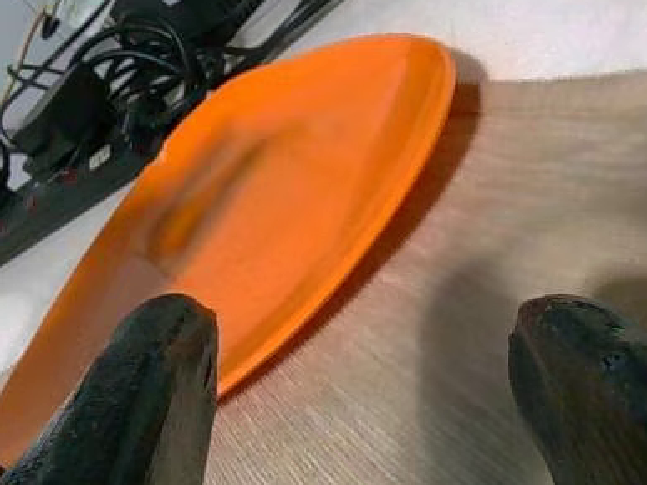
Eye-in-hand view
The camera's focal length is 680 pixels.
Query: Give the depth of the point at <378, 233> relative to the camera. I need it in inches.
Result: 7.3 inches
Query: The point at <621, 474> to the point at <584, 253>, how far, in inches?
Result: 3.1 inches
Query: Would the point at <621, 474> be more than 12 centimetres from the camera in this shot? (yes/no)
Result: no
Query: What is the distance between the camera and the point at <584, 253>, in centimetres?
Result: 14.2 centimetres
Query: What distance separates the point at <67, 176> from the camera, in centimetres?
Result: 49.7 centimetres
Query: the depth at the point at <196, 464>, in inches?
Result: 3.3 inches
